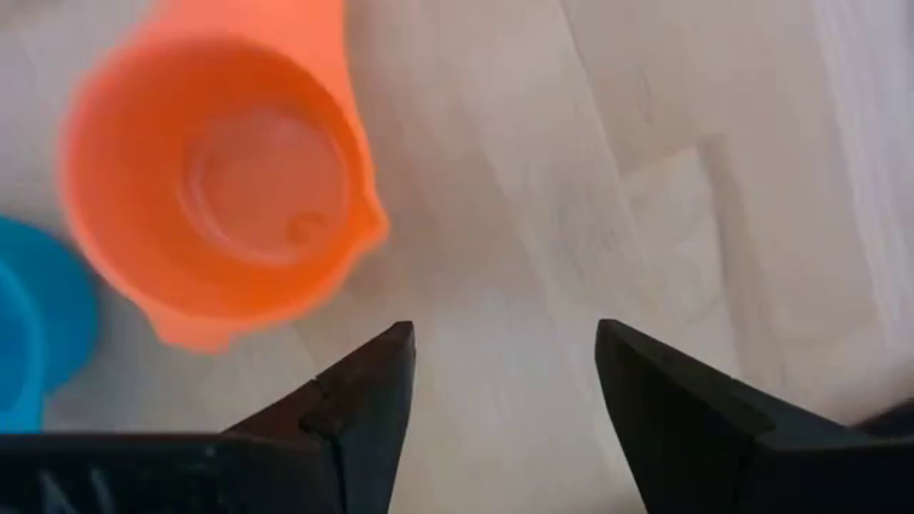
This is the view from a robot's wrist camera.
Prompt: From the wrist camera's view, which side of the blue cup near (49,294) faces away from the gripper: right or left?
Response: left

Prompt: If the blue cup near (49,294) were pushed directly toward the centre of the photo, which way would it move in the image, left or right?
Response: right

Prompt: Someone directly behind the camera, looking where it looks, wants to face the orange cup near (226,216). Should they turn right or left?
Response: left

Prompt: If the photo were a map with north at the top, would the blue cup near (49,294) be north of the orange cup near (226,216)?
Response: no

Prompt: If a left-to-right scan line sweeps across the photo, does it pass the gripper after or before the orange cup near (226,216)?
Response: after

